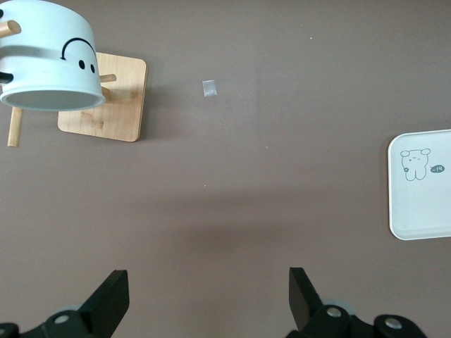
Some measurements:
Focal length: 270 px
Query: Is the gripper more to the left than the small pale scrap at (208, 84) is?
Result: No
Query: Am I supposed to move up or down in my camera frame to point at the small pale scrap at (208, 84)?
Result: Up
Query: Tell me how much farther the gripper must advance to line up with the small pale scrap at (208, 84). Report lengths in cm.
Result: Roughly 38.5 cm
